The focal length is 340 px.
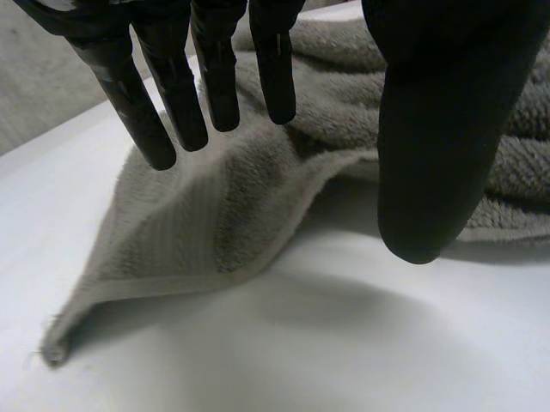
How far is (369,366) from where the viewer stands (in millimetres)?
172

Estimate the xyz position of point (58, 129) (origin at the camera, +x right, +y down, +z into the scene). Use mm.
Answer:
(-381, -140, 584)

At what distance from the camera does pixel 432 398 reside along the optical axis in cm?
15.6

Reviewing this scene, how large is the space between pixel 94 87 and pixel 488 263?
70.8cm

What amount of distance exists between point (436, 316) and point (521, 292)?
51mm

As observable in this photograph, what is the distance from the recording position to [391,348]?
17.7 cm

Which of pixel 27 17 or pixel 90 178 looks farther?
pixel 27 17

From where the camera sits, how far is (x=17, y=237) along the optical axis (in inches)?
12.34

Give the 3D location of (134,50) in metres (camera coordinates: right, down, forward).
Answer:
(-0.292, -0.329, 0.692)

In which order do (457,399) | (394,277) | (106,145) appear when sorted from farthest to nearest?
(106,145) > (394,277) > (457,399)

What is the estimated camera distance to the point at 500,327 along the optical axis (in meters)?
0.176

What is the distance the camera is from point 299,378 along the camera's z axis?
0.174 m

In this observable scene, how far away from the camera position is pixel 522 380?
15.6cm

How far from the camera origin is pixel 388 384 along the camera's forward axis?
16.4cm

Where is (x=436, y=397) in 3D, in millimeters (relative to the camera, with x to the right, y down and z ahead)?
(75, 89, 156)

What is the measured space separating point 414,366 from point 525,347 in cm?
5.6

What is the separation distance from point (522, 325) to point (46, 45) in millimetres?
749

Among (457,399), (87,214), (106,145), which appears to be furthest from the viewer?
(106,145)

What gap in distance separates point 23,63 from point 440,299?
0.698 m

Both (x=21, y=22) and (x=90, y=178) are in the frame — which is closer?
(x=90, y=178)

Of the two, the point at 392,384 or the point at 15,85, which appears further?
the point at 15,85

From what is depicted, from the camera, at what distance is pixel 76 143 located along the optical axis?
1.586ft

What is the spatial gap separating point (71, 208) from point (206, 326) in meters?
0.223
